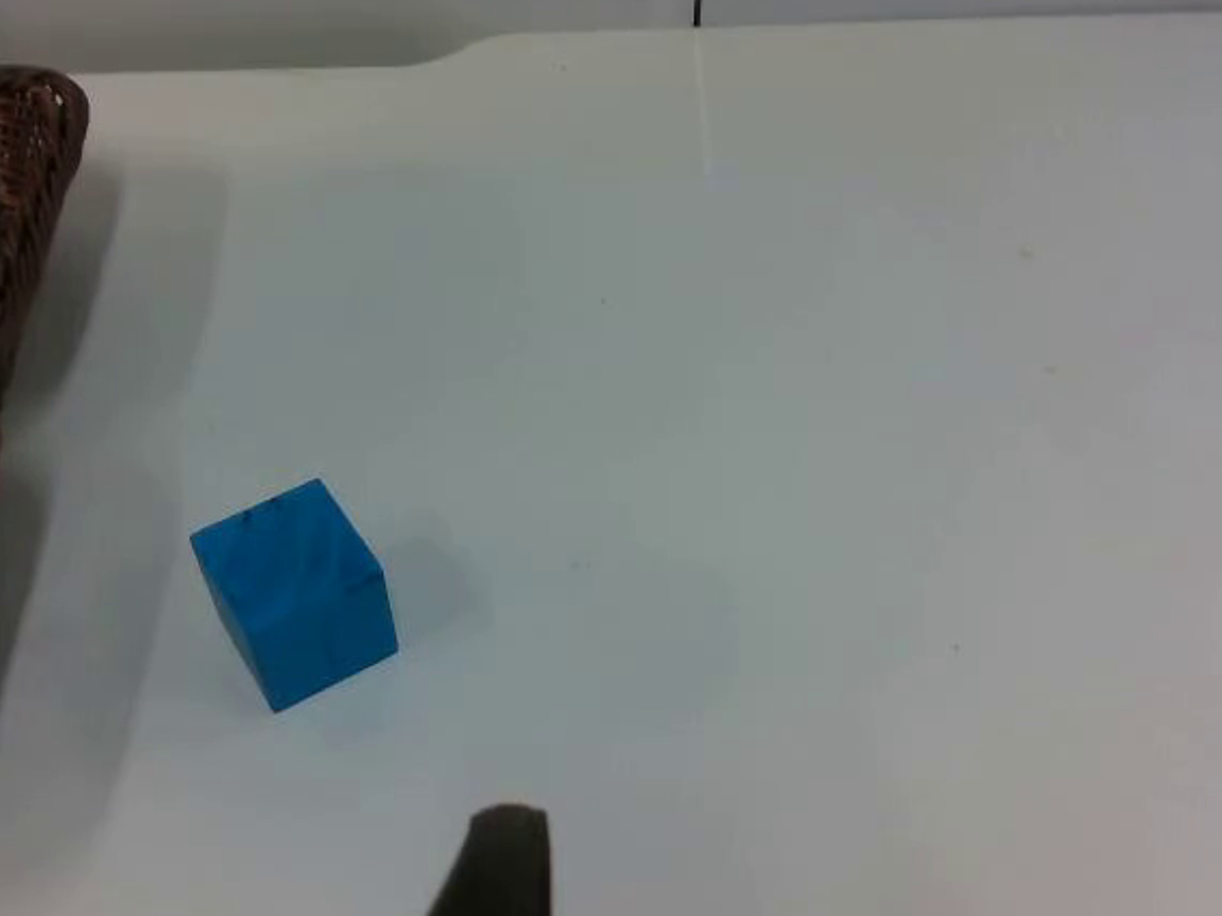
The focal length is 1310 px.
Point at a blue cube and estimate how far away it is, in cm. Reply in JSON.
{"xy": [298, 595], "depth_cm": 42.3}
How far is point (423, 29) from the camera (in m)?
0.72
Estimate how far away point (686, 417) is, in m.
0.54
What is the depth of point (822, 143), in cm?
65.1
